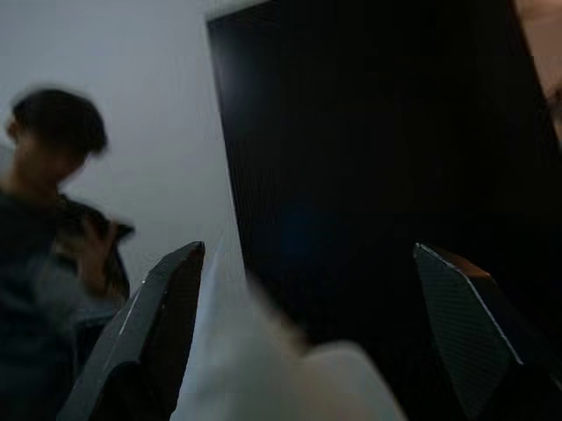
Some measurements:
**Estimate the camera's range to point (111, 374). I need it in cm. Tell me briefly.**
The distance between the lens and point (111, 374) is 6.3 centimetres.

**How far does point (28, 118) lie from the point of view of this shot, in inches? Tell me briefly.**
From the lens, point (28, 118) is about 31.6 inches away.

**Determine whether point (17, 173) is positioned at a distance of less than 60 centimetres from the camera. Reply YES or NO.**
NO

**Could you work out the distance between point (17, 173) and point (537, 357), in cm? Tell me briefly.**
Measured in 3D, the distance from point (17, 173) to point (537, 357) is 103.9 centimetres.

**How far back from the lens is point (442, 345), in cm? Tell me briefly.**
Point (442, 345) sits 9.0 centimetres from the camera.

